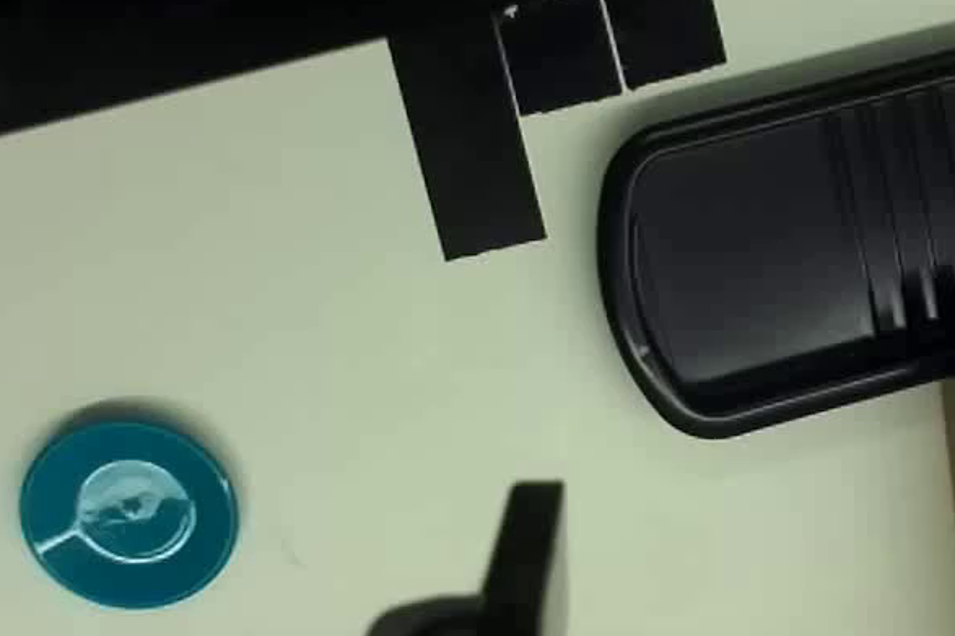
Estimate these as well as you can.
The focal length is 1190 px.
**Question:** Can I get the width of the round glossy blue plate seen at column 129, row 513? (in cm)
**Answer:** About 9.9 centimetres

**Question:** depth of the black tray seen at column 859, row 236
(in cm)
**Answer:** About 58.4 centimetres

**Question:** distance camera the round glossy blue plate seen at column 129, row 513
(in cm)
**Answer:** About 57.6 centimetres

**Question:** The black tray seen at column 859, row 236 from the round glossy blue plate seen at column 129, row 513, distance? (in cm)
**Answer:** About 37.8 centimetres

